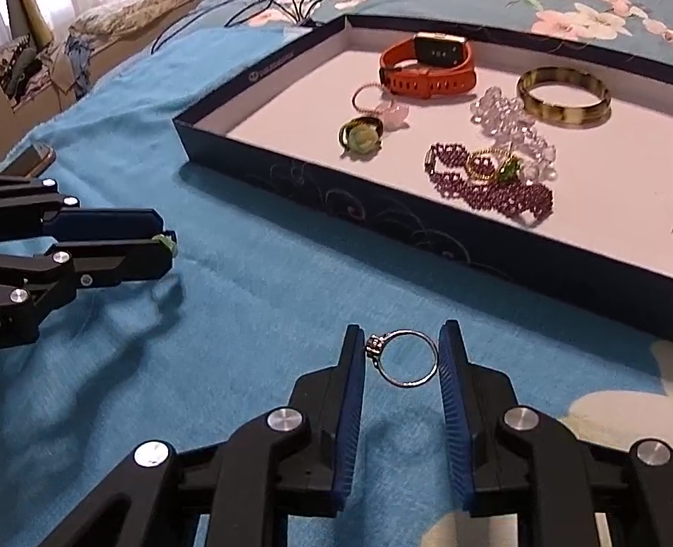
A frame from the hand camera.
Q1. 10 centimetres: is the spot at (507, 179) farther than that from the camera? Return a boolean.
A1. true

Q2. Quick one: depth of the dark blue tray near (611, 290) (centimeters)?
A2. 13.0

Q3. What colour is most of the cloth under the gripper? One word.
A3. Blue

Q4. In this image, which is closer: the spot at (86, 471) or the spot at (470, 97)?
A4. spot at (86, 471)

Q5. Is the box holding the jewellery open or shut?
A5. Open, with no lid on

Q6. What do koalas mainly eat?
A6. Eucalyptus leaves

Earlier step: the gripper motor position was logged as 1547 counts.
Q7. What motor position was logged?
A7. The logged motor position was 1547 counts.

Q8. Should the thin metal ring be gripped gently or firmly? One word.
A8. Gently

